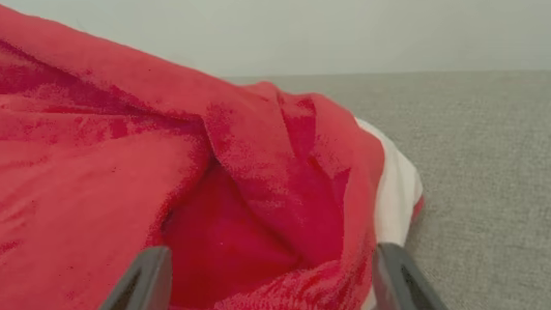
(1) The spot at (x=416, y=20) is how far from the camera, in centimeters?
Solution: I'd say 49.5 cm.
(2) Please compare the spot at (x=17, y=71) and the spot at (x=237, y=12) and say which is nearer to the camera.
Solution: Going with the spot at (x=17, y=71).
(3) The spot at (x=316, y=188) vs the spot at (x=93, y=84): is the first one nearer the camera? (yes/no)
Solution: Yes.
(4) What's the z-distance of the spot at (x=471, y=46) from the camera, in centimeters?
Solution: Close to 48.0 cm.
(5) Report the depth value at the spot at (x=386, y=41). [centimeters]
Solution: That's 51.8 cm.
